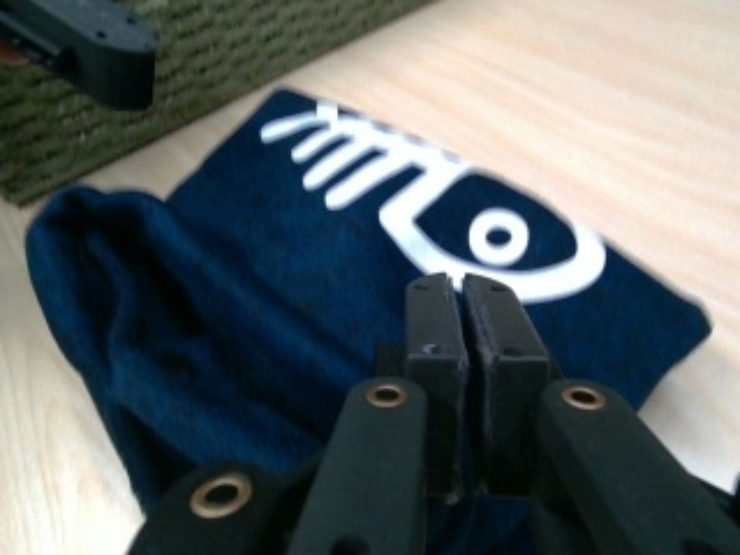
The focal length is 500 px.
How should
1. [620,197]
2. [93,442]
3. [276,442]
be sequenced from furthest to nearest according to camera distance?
[620,197] > [93,442] > [276,442]

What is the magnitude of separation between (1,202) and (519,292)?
32.9 centimetres

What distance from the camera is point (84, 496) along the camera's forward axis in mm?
197

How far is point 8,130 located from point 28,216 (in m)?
0.055

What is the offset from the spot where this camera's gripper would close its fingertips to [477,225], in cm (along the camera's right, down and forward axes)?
(2.0, -2.6, 5.8)

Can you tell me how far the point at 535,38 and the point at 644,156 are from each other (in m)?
0.135

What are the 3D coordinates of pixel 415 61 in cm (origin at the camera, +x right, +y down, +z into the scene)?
(3.1, -14.8, 34.1)

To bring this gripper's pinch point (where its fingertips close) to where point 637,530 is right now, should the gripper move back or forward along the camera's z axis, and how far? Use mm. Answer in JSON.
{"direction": "back", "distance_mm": 67}

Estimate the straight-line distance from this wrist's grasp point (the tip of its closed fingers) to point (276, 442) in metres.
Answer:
0.053

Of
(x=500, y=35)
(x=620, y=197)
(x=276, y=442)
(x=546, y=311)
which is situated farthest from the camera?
(x=500, y=35)

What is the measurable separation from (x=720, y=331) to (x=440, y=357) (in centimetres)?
16.8

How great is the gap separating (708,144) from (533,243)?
15.5cm

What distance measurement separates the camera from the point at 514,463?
7.6 centimetres

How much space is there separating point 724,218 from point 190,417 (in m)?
0.232

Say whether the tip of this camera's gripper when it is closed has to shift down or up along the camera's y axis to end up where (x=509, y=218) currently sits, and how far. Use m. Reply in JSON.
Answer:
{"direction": "up", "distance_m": 0.029}

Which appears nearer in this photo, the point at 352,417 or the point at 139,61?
the point at 352,417

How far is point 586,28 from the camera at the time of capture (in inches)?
12.98

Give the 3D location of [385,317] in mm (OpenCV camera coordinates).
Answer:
(5, 13, 156)

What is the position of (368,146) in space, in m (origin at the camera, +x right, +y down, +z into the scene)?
(0.000, -0.052, 0.199)

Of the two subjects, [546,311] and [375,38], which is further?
[375,38]

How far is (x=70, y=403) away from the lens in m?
0.224

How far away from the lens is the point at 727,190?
0.226 m

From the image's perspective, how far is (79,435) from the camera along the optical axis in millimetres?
214

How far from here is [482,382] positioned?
7.7cm

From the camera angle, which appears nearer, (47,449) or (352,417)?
(352,417)

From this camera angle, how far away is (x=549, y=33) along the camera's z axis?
0.334 metres

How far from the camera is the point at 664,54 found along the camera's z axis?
0.298m
